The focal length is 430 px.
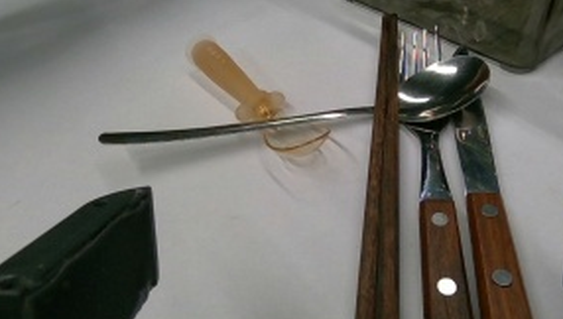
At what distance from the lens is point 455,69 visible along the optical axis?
0.194 m

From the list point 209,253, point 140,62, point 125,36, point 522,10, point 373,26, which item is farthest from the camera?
point 125,36

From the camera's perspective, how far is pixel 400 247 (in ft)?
0.505

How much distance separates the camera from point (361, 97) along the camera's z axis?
22.0cm

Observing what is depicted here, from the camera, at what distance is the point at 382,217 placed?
15.7 cm

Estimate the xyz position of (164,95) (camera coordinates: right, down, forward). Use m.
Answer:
(-0.068, -0.037, 0.259)

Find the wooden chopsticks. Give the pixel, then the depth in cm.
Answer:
[382,229], 15.4 cm

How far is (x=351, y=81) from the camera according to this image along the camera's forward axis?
0.232 meters

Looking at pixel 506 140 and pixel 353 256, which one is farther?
pixel 506 140

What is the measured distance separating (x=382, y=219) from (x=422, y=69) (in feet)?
0.342

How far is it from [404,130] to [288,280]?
0.090 meters

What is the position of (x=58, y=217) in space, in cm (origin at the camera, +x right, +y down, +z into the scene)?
(-10.1, 2.7, 20.3)

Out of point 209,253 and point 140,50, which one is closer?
point 209,253

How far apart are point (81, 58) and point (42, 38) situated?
0.210ft

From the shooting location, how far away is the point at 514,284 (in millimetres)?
126

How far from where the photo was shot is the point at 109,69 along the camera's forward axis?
29.4cm

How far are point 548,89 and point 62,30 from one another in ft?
1.140

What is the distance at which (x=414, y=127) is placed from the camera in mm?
193
